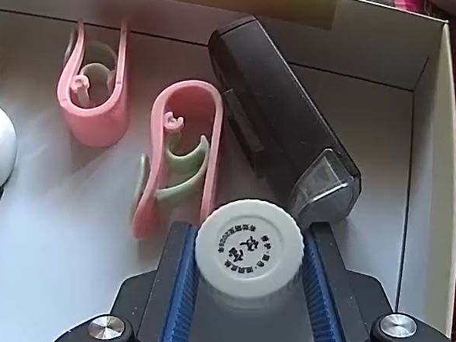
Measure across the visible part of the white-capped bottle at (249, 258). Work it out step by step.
Actual span ≈ 2.8 cm
Edges: (249, 199), (249, 310)
Span in the image = 310 - 199 = 111 px
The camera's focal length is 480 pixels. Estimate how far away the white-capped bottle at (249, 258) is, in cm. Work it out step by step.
Distance = focal length · actual span / span in the image = 480 · 2.8 / 111 = 12.1 cm
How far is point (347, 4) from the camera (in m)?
0.148
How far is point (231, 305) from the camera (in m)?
0.109
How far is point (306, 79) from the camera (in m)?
0.170
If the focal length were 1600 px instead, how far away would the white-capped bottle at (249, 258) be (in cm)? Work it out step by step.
Distance = focal length · actual span / span in the image = 1600 · 2.8 / 111 = 40.4 cm
